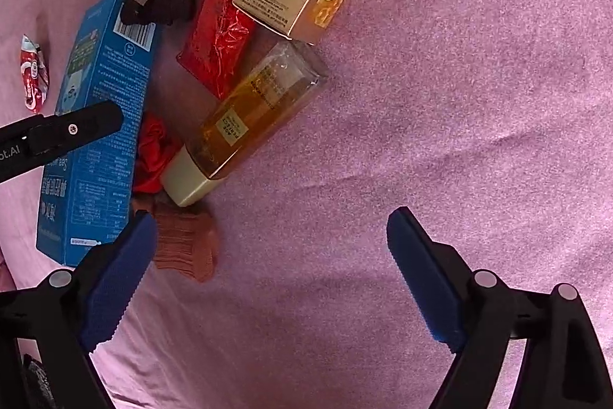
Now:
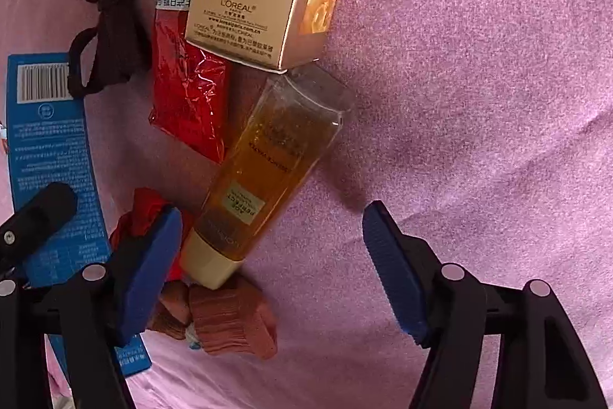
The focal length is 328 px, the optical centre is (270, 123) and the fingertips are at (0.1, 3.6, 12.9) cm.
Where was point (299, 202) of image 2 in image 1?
[270, 148]
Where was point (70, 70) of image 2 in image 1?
[124, 4]
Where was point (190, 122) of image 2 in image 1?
[209, 65]
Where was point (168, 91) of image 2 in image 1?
[200, 39]
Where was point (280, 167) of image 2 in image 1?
[269, 106]
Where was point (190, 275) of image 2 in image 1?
[165, 190]
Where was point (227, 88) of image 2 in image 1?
[245, 46]
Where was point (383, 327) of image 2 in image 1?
[309, 282]
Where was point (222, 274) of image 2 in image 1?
[193, 192]
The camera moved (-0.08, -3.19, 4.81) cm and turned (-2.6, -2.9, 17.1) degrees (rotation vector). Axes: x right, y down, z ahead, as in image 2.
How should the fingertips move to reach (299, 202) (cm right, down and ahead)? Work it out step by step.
Same point in image 1: (270, 148)
Lens distortion: small
Corrected for the turn = (270, 148) rotated by (2.6, 2.9, -17.1) degrees = (292, 130)
Disparity in y = 130 - 202 = -72 px
Pixels from centre = 130 - 123 = 7 px
Depth = (focal length * move down - pixels from centre * move ahead) / disparity = (328 * (-3.19) - 7 * 4.81) / (-72) = (-1046.32 - 33.67) / (-72) = -1079.99 / (-72) = 15.0 cm
Right of the camera = (x - centre x) * depth / focal length = (299 - 270) * 15.0 / 328 = 1.3 cm
Down from the camera = (y - centre y) * depth / focal length = (202 - 123) * 15.0 / 328 = 3.6 cm
Offset = (right, down, depth) - fingertips = (1.3, 3.6, 15.0) - (0.1, 3.6, 12.9) = (1.2, 0.0, 2.1) cm
Between the fingers? no
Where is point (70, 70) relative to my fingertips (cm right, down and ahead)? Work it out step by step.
Same point in image 1: (124, 4)
Lens distortion: too large to triangulate
Depth: about 14.6 cm
Right of the camera: about -10.4 cm
Down from the camera: about -2.8 cm
Offset = (right, down, depth) - fingertips = (-10.4, -2.8, 14.6) - (0.1, 3.6, 12.9) = (-10.5, -6.4, 1.7) cm
Between the fingers? no
